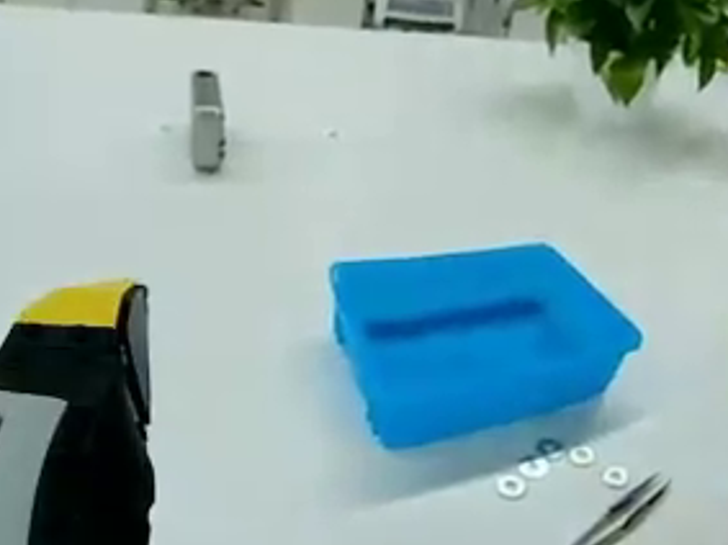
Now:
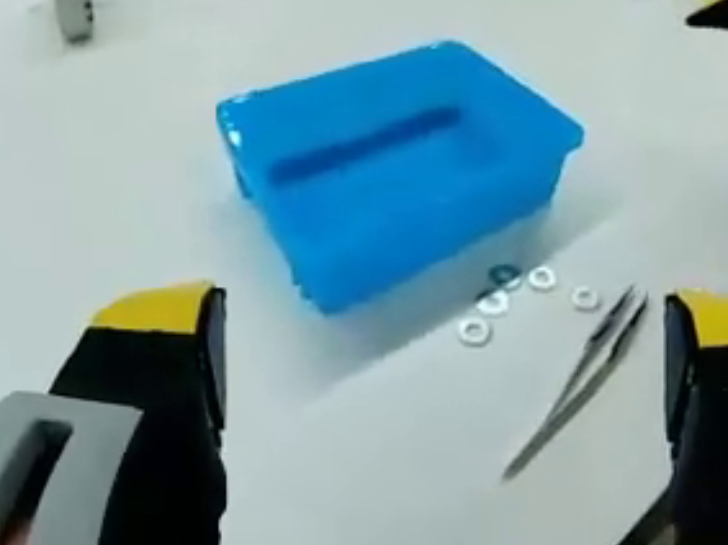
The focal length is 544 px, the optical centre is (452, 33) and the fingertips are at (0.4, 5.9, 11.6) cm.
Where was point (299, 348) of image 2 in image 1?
[361, 470]
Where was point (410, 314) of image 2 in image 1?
[460, 463]
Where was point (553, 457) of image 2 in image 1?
out of view
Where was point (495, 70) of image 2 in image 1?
[576, 275]
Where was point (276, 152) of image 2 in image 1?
[375, 312]
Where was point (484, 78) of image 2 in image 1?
[567, 280]
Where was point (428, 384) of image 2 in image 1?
[463, 520]
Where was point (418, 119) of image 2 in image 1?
[502, 306]
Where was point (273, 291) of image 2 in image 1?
[347, 422]
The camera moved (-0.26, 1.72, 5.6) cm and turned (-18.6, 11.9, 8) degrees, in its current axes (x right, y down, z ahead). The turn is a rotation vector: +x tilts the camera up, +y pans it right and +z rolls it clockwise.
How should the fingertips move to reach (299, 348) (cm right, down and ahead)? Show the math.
In image 1: (361, 470)
Lens distortion: too large to triangulate
Depth by eye ≈ 20.4 cm
Right of the camera ≈ -6.8 cm
Down from the camera ≈ 13.9 cm
From the fingertips = (right, down, depth) − fingertips = (-6.8, 13.9, 20.4) − (0.4, 5.9, 11.6) = (-7.2, 8.0, 8.8) cm
Between the fingers? no
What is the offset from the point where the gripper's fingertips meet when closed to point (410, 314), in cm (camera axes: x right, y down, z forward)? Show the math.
In image 1: (460, 463)
Lens distortion: too large to triangulate
Depth by eye ≈ 23.0 cm
Right of the camera ≈ -2.0 cm
Down from the camera ≈ 13.2 cm
From the fingertips = (right, down, depth) − fingertips = (-2.0, 13.2, 23.0) − (0.4, 5.9, 11.6) = (-2.4, 7.3, 11.4) cm
Between the fingers? no
